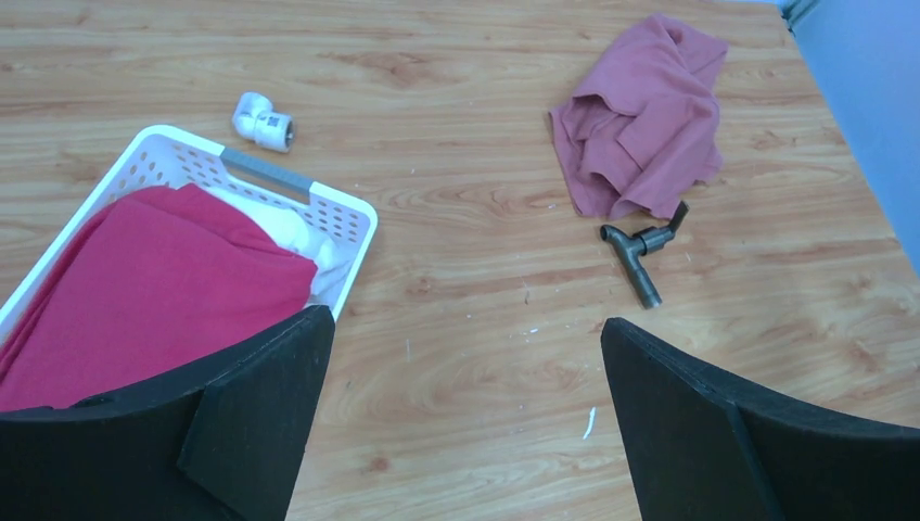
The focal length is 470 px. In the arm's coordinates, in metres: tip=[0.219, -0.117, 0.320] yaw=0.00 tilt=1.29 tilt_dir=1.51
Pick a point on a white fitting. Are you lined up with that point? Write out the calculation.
White fitting: at (263, 125)
Where the gripper would land, going straight down: (395, 416)
Error right in the image ≈ -0.155 m
Error up in the image ≈ 0.265 m
Image right, in the arm's axes = (cos(yaw), sin(yaw)) = (cos(0.00), sin(0.00)) = (1.000, 0.000)
Image up, in the arm's axes = (-sin(yaw), cos(yaw)) = (0.000, 1.000)
Move = error right × image right + error up × image up = -0.155 × (1.000, 0.000) + 0.265 × (0.000, 1.000) = (-0.155, 0.265) m
Target = tip + move = (0.219, -0.117) + (-0.155, 0.265) = (0.064, 0.148) m
Distance to move = √((-0.155)² + 0.265²) = 0.307 m
Lined up (within 0.02 m)? 0.307 ≥ 0.02, so no
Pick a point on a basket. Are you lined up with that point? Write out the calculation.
Basket: at (170, 157)
Where the gripper would land, going straight down: (395, 416)
Error right in the image ≈ -0.213 m
Error up in the image ≈ 0.196 m
Image right, in the arm's axes = (cos(yaw), sin(yaw)) = (cos(0.00), sin(0.00)) = (1.000, 0.000)
Image up, in the arm's axes = (-sin(yaw), cos(yaw)) = (0.000, 1.000)
Move = error right × image right + error up × image up = -0.213 × (1.000, 0.000) + 0.196 × (0.000, 1.000) = (-0.213, 0.196) m
Target = tip + move = (0.219, -0.117) + (-0.213, 0.196) = (0.006, 0.079) m
Distance to move = √((-0.213)² + 0.196²) = 0.289 m
Lined up (within 0.02 m)? 0.289 ≥ 0.02, so no
